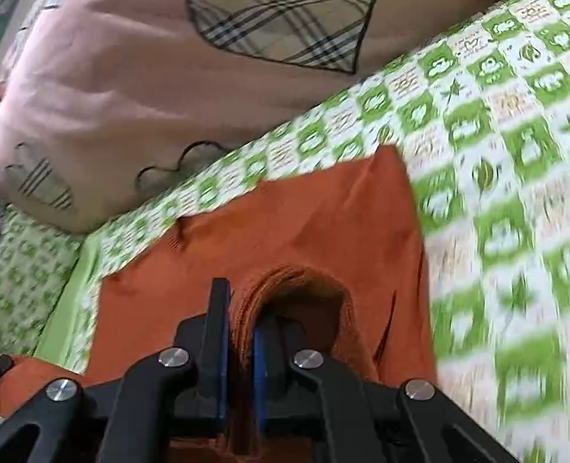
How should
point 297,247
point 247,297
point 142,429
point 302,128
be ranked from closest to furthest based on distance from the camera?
point 142,429 → point 247,297 → point 297,247 → point 302,128

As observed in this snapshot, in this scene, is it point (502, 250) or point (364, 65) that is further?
point (364, 65)

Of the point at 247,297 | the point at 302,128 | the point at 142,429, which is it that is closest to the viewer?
the point at 142,429

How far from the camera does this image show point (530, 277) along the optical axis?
163 millimetres

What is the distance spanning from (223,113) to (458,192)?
301mm

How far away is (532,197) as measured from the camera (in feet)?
0.59

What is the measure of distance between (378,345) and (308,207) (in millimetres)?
147

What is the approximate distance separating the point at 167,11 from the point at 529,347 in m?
0.42

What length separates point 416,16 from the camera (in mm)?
296

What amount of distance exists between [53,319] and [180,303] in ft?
1.54

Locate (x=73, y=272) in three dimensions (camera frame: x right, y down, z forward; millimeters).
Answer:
(-456, 98, 693)

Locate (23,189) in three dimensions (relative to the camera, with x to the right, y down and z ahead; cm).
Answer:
(-54.3, -7.9, 61.3)

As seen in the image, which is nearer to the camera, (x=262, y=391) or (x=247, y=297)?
(x=262, y=391)

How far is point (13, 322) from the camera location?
611 millimetres

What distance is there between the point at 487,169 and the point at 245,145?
30.4 centimetres

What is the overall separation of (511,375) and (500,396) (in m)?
0.01

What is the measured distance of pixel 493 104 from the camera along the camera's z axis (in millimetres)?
225

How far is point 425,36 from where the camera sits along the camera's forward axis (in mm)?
309

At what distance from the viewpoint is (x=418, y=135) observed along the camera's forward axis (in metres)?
0.27

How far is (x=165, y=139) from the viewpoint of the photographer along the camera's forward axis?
0.46 meters

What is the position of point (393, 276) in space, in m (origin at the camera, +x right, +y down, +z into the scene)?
(0.072, 0.031, 0.233)

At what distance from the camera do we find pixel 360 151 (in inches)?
12.54

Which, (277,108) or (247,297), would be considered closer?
(247,297)
